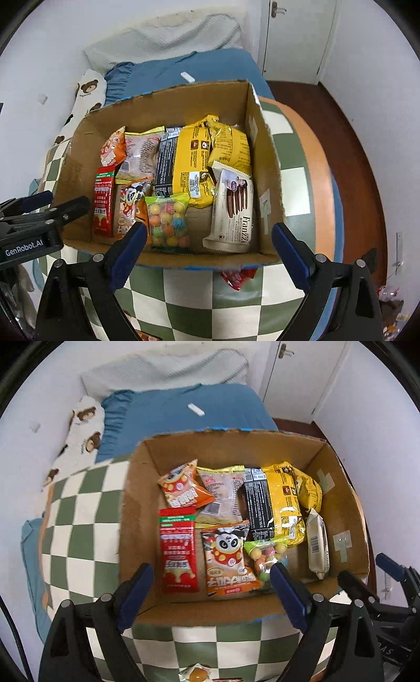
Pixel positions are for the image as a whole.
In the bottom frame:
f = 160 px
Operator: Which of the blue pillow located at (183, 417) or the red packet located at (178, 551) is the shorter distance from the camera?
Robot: The red packet.
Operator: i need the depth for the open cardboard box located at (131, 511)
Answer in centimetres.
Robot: About 18.9 cm.
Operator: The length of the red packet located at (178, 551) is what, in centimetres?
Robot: About 12.9 cm.
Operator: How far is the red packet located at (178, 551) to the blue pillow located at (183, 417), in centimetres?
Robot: About 92.8 cm.
